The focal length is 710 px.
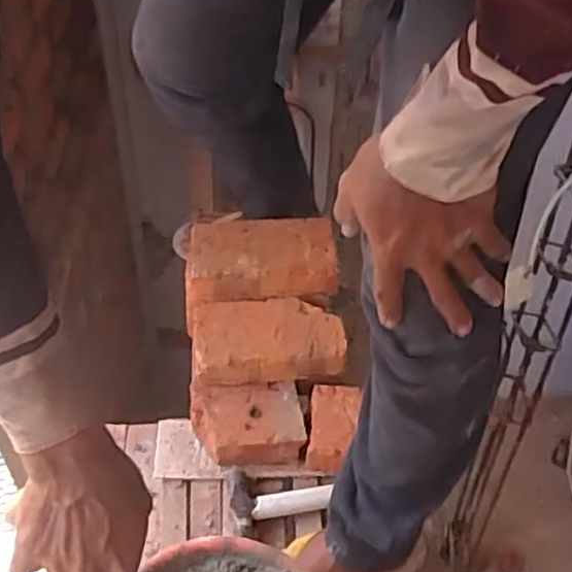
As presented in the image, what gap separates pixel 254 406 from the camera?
93.6cm

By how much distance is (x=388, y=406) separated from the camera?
624 millimetres

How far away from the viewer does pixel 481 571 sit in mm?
2664

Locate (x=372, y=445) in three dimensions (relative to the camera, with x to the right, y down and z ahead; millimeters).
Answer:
(86, 160, 712)

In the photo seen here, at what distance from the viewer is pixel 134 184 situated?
7.213 feet

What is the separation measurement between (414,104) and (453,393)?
9.97 inches

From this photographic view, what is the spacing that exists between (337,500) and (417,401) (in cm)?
19.9

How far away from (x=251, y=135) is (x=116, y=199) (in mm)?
1277

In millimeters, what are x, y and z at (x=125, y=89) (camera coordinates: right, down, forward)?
(-431, -527, 1923)

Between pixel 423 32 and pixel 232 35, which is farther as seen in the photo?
pixel 232 35

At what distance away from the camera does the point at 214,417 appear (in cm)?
92.0

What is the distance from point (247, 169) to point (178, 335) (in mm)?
1830

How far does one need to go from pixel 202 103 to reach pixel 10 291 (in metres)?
0.459

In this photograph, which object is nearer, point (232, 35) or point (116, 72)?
point (232, 35)

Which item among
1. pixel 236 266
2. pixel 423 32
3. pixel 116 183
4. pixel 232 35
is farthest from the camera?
pixel 116 183

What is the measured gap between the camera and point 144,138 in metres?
2.075

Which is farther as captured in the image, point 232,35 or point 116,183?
point 116,183

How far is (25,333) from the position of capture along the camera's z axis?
1.421 feet

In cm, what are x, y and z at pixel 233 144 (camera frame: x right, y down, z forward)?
(-6.5, -17.4, 88.8)

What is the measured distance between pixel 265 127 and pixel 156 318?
187.7 cm

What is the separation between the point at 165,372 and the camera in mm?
2663

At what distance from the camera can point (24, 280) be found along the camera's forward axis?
0.442 metres

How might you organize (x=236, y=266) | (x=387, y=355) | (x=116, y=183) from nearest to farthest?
(x=387, y=355)
(x=236, y=266)
(x=116, y=183)
